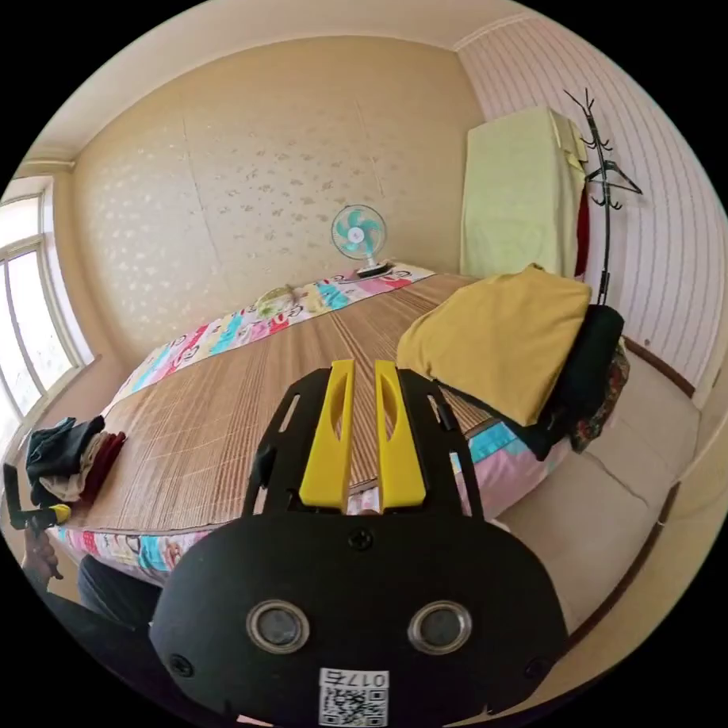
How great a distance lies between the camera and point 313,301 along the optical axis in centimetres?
133.0

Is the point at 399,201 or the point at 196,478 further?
the point at 399,201

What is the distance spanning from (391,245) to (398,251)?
90mm

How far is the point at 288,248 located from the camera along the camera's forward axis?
1.60 metres

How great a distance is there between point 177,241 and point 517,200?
8.992ft

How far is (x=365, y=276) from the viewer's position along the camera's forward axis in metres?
1.55

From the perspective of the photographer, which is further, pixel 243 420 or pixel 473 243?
pixel 473 243

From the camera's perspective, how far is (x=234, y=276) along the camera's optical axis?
1562mm

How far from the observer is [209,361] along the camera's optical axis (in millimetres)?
962

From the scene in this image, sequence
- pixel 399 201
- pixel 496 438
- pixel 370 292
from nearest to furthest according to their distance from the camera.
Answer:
pixel 496 438
pixel 370 292
pixel 399 201

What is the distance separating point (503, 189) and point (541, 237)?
554 millimetres

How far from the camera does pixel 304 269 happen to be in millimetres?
1719

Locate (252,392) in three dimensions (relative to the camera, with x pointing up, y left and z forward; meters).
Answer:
(-0.088, 0.354, 0.652)

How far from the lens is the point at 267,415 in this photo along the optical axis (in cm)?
54.2

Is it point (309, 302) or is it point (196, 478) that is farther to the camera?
point (309, 302)

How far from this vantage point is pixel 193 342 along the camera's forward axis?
133.0 centimetres

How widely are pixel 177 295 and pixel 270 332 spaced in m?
1.26

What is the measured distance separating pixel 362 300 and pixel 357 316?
18.7cm

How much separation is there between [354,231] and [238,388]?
1290mm

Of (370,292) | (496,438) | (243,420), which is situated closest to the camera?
(496,438)

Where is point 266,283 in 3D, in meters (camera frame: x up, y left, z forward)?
(0.668, 0.801, 1.675)

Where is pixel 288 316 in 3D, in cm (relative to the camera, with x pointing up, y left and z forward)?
(26.8, 42.7, 120.1)

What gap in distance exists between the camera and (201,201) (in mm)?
1186
